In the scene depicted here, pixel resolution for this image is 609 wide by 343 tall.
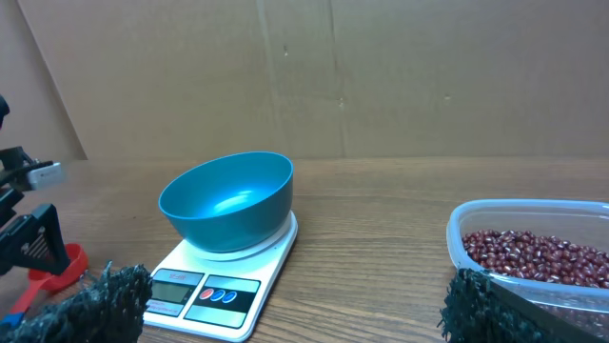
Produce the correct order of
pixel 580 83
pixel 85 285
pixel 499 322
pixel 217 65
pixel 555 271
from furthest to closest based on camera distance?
pixel 217 65 > pixel 580 83 > pixel 85 285 > pixel 555 271 > pixel 499 322

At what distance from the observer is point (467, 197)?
451mm

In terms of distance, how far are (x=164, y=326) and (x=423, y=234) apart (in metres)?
0.316

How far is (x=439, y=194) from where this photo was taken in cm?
46.8

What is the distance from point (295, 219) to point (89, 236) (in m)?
0.363

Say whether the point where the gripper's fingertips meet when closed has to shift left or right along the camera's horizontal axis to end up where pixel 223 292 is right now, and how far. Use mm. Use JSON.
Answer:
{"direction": "left", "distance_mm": 84}

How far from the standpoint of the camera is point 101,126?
0.853 metres

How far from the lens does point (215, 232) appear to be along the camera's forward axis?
0.326 metres

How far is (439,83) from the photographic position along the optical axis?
0.537 m

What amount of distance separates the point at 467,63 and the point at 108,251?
647 mm

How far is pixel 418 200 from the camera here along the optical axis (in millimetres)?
464

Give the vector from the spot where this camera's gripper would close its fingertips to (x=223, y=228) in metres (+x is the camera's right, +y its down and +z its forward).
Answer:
(-0.083, 0.026, 0.229)

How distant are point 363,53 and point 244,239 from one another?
397mm

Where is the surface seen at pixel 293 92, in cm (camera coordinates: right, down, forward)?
(-1.7, -15.8, 63.1)

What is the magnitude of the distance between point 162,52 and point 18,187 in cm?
44.0

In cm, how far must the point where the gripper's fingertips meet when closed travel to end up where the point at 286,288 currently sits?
27.2

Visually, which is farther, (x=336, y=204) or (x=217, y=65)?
(x=217, y=65)

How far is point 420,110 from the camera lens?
566 millimetres

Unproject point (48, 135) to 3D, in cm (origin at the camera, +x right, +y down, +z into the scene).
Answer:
(-74.2, -10.1, 89.3)

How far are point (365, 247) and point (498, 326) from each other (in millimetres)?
322

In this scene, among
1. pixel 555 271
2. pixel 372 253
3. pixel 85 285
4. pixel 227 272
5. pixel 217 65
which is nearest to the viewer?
pixel 555 271

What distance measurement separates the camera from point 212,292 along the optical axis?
33.3cm

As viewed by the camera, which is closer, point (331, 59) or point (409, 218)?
point (409, 218)

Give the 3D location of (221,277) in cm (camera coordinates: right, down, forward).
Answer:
(-9.1, 12.1, 34.7)

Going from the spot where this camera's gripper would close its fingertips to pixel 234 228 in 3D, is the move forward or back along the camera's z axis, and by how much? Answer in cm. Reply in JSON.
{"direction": "forward", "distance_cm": 23.3}

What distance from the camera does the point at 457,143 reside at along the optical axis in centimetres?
57.0
